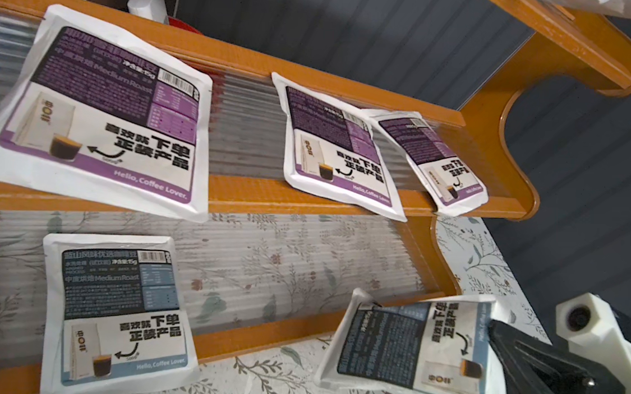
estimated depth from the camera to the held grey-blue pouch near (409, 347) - 0.246 metres
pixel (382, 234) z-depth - 0.533 metres
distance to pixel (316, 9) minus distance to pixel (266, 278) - 0.213 metres
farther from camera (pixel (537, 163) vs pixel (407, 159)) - Pixel (537, 163)
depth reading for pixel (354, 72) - 0.708 metres
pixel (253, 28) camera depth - 0.587 metres
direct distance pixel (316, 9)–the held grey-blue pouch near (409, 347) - 0.505 metres
